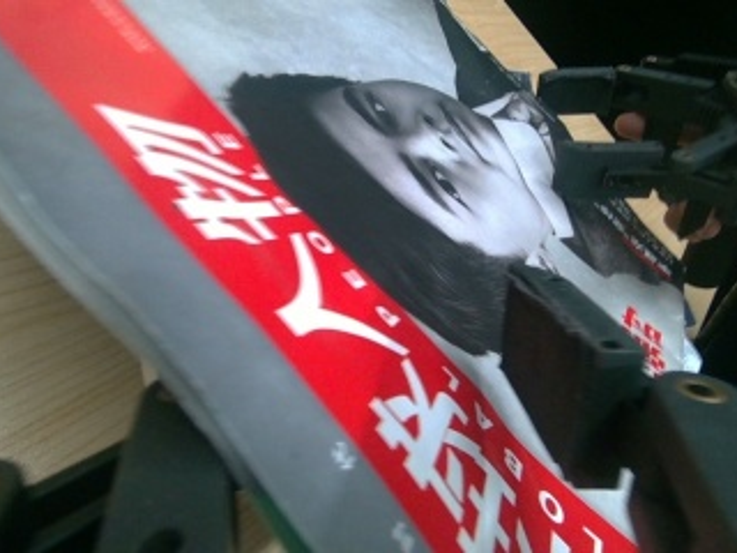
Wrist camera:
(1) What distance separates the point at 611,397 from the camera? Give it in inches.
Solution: approx. 2.9 inches
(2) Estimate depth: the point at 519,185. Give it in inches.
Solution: approx. 8.0 inches
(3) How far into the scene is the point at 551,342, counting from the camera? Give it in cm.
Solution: approx. 8.3 centimeters
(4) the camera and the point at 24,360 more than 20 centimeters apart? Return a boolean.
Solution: false
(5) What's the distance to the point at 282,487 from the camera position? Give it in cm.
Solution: approx. 6.5 centimeters
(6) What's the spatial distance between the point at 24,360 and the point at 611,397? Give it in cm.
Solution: approx. 13.9 centimeters
